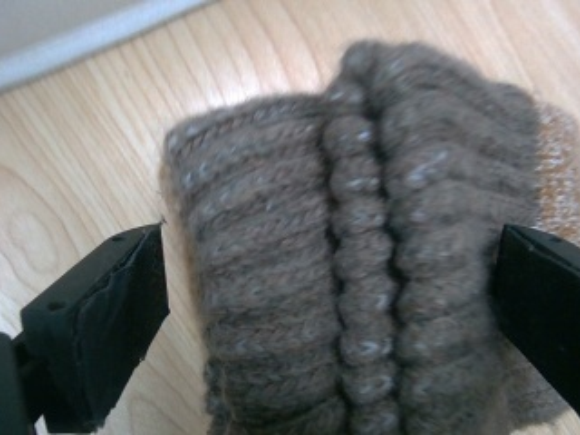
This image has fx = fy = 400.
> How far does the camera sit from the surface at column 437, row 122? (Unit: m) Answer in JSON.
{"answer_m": 0.07}
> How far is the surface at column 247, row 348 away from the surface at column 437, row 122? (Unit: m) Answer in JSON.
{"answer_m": 0.05}
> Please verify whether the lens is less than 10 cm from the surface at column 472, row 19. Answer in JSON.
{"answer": false}
